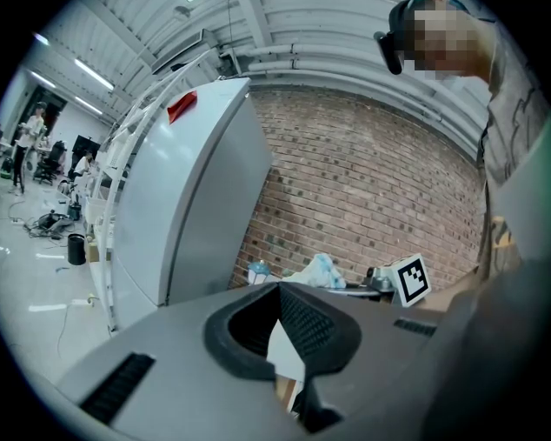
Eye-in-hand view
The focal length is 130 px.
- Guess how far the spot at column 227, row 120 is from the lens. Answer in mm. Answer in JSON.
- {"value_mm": 354}
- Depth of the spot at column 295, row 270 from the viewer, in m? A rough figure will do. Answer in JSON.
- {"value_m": 0.80}
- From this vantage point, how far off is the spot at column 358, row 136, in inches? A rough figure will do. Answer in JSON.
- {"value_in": 32}
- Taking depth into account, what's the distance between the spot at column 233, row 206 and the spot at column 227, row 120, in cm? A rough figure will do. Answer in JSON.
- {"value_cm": 36}
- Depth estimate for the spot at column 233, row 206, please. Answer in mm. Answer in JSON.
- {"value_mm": 592}
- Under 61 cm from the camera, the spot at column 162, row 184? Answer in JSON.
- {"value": true}
